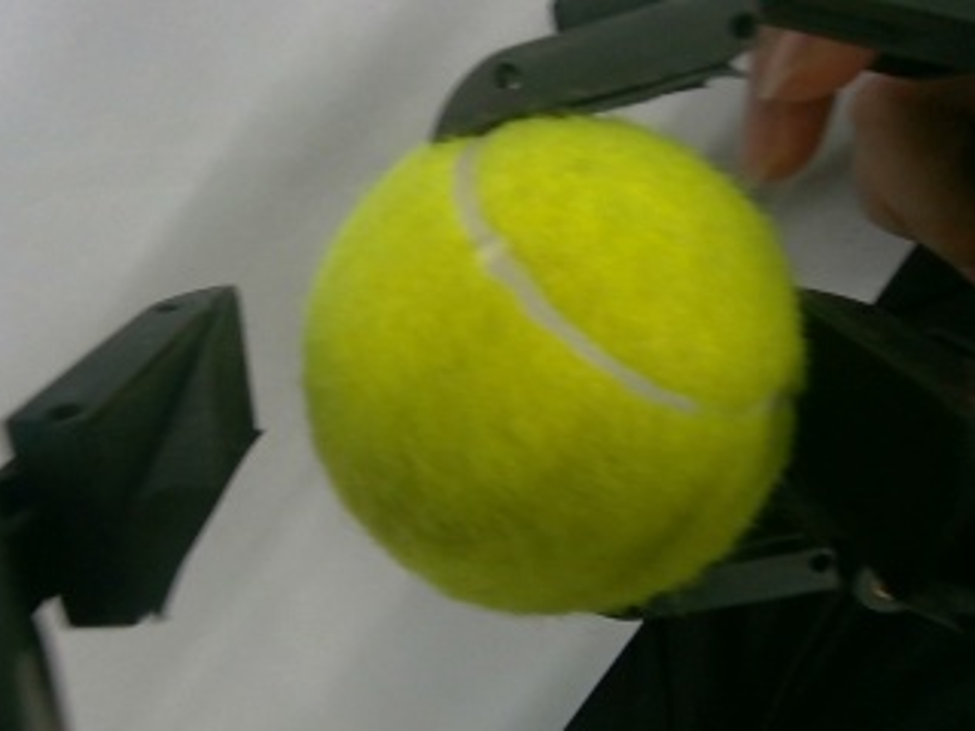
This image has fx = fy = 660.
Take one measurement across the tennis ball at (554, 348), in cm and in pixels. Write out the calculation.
Real size ~ 6.6 cm
Edge pixels: (554, 120), (554, 610)
Size in pixels = 610 - 120 = 490 px
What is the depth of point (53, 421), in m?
0.070
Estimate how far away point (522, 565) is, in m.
0.084
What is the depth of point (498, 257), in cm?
8.1
